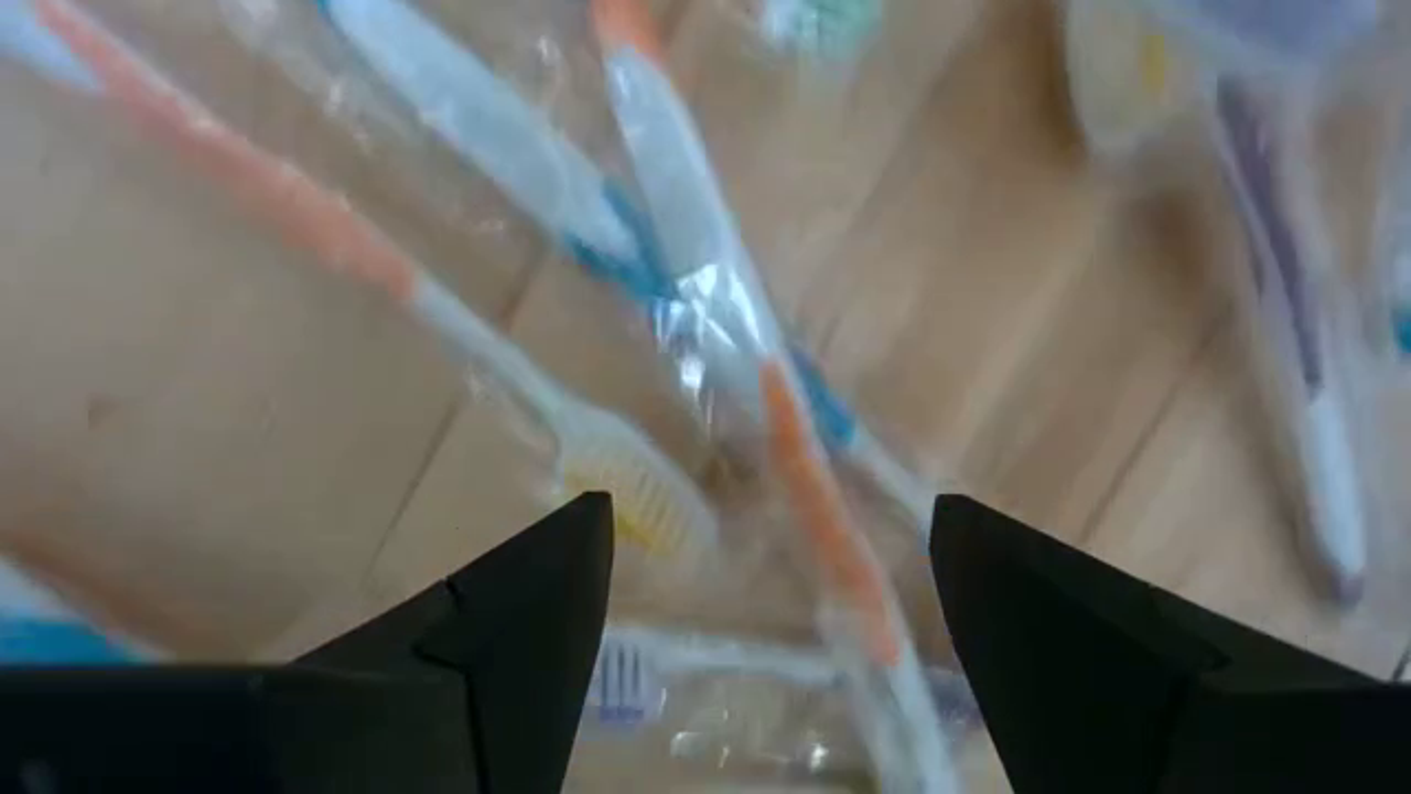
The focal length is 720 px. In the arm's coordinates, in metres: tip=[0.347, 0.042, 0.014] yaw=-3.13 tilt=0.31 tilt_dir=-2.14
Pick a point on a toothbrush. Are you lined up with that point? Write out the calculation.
Toothbrush: at (609, 459)
Spot straight below the gripper: (739, 484)
Gap right in the image ≈ -0.024 m
Gap up in the image ≈ 0.005 m
Image right, in the arm's axes = (cos(yaw), sin(yaw)) = (cos(-3.13), sin(-3.13)) = (-1.000, -0.012)
Image up, in the arm's axes = (-sin(yaw), cos(yaw)) = (0.012, -1.000)
Move = gap right × image right + gap up × image up = -0.024 × (-1.000, -0.012) + 0.005 × (0.012, -1.000) = (0.024, -0.005) m
Target = tip + move = (0.347, 0.042) + (0.024, -0.005) = (0.371, 0.037) m
Length of the move = √(0.024² + (-0.005)²) = 0.025 m
Lined up (within 0.02 m)? 0.025 ≥ 0.02, so no
